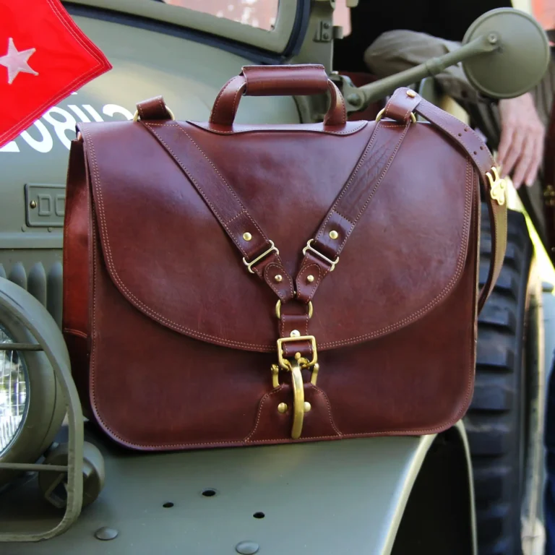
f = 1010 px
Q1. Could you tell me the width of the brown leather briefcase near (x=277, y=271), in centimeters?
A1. 44.4 cm

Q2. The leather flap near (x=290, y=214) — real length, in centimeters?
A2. 37.5 cm

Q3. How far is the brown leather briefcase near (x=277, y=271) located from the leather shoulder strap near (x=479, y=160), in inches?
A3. 10.1 in

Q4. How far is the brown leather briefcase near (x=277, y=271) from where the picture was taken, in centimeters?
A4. 100.6 cm

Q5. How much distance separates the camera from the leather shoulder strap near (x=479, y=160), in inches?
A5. 42.4 in

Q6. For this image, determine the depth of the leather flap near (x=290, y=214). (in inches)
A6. 40.3 in

